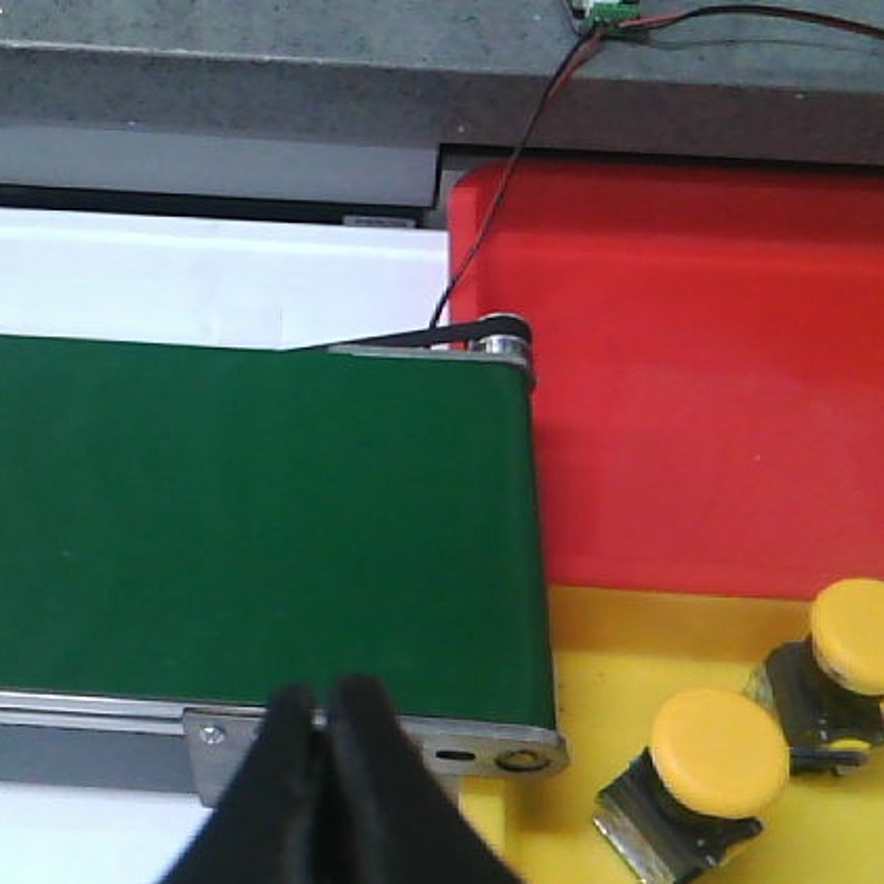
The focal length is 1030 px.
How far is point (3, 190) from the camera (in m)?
0.574
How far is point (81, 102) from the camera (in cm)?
50.7
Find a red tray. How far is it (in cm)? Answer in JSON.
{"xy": [765, 405], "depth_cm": 47.7}
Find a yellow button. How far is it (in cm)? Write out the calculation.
Position in the image: (716, 748)
Edge pixels: (651, 753), (788, 753)
Apparent span = 788 - 651 = 137 px
Real span ~ 3.7 cm
Depth = focal length * real span / apparent span = 1030 * 3.7 / 137 = 27.8 cm
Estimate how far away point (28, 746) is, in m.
0.353
